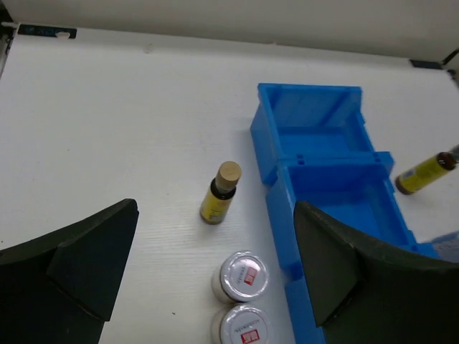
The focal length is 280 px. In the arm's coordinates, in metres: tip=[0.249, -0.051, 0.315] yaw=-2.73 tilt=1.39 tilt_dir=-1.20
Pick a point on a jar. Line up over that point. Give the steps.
Jar: at (239, 281)
Going straight down, the gripper lands at: (178, 284)
Gap right in the picture ~ 0.069 m
Gap up in the picture ~ -0.006 m
Picture right, in the arm's axes = (cos(yaw), sin(yaw)) = (cos(-2.73), sin(-2.73)) = (-0.916, -0.400)
Picture up, in the arm's axes = (-sin(yaw), cos(yaw)) = (0.400, -0.916)
Move = gap right * picture right + gap up * picture up = 0.069 * (-0.916, -0.400) + (-0.006) * (0.400, -0.916) = (-0.066, -0.022) m
New position = tip + move = (0.249, -0.051) + (-0.066, -0.022) = (0.183, -0.073) m
Distance to move = sqrt((-0.066)**2 + (-0.022)**2) = 0.070 m
Lined up before the move (within 0.02 m)? 0.070 >= 0.02, so no
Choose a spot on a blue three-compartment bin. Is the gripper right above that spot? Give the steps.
Blue three-compartment bin: at (318, 158)
Going straight down, the gripper lands at: (178, 284)
Gap right in the picture ~ 0.189 m
Gap up in the picture ~ 0.173 m
Picture right, in the arm's axes = (cos(yaw), sin(yaw)) = (cos(-2.73), sin(-2.73)) = (-0.916, -0.400)
Picture up, in the arm's axes = (-sin(yaw), cos(yaw)) = (0.400, -0.916)
Move = gap right * picture right + gap up * picture up = 0.189 * (-0.916, -0.400) + 0.173 * (0.400, -0.916) = (-0.104, -0.234) m
New position = tip + move = (0.249, -0.051) + (-0.104, -0.234) = (0.145, -0.285) m
Distance to move = sqrt((-0.104)**2 + (-0.234)**2) = 0.256 m
Lined up (within 0.02 m)? 0.256 >= 0.02, so no
